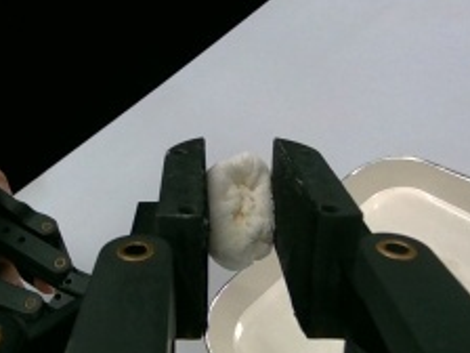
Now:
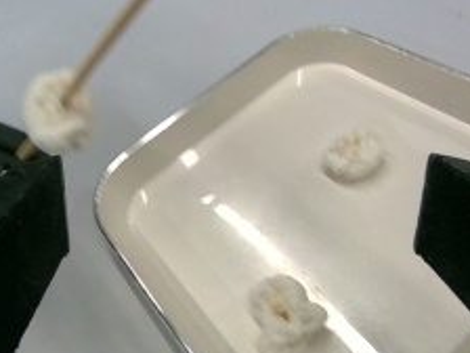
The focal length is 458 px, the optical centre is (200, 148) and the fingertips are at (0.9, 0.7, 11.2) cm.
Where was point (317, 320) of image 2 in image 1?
out of view
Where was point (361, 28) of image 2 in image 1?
[432, 156]
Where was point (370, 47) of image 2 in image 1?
[440, 174]
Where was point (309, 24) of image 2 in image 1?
[383, 152]
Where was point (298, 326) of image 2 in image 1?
out of view
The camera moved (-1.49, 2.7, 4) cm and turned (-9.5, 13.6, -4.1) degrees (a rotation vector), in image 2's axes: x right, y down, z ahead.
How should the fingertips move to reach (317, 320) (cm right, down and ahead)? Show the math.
Match in image 1: out of view, so can't triangulate
Estimated depth ≈ 14.6 cm
Right of the camera = (x - centre x) * depth / focal length = (317 - 200) * 14.6 / 458 = 3.7 cm
Down from the camera = (y - centre y) * depth / focal length = (320 - 148) * 14.6 / 458 = 5.5 cm
From the fingertips = (right, down, depth) - fingertips = (3.7, 5.5, 14.6) - (0.9, 0.7, 11.2) = (2.8, 4.8, 3.4) cm
Between the fingers? no
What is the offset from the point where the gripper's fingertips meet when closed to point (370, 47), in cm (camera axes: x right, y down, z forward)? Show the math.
Match in image 1: (440, 174)
Lens distortion: small
With the camera's turn undone = (440, 174) rotated by (9.5, -13.6, 4.1) degrees = (315, 111)
Disparity in y = 111 - 47 = 64 px
Pixels from centre = 111 - 148 = -37 px
Depth = (focal length * move down - pixels from centre * move ahead) / disparity = (458 * 2.7 - (-37) * 4) / 64 = (1236.6 - (-148)) / 64 = 1384.6 / 64 = 21.6 cm
Right of the camera = (x - centre x) * depth / focal length = (370 - 200) * 21.6 / 458 = 8.0 cm
Down from the camera = (y - centre y) * depth / focal length = (47 - 148) * 21.6 / 458 = -4.8 cm
From the fingertips = (right, down, depth) - fingertips = (8.0, -4.8, 21.6) - (0.9, 0.7, 11.2) = (7.1, -5.5, 10.4) cm
Between the fingers? no
